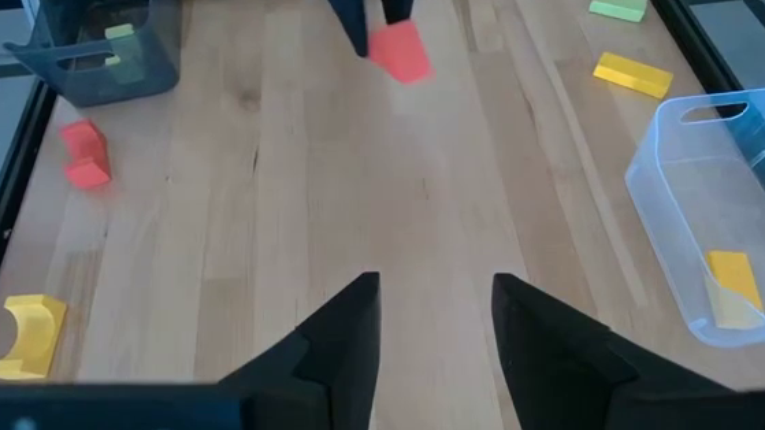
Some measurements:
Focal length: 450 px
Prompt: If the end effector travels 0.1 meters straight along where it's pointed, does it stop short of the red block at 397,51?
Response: yes

